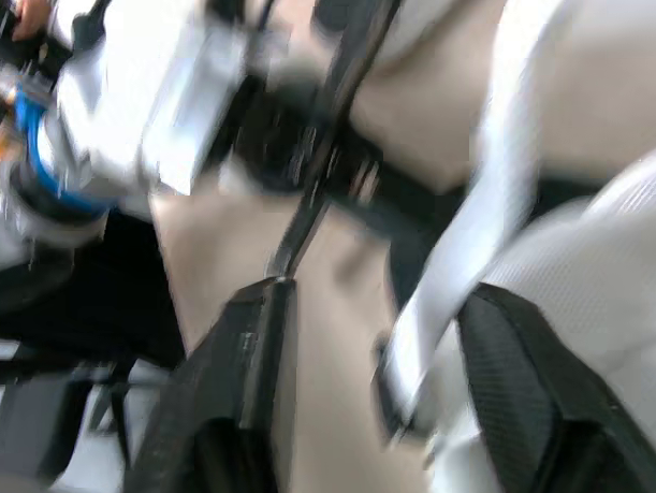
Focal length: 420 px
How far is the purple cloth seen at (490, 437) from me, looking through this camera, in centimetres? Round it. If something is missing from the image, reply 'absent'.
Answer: absent
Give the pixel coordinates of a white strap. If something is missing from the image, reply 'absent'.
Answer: (461, 258)
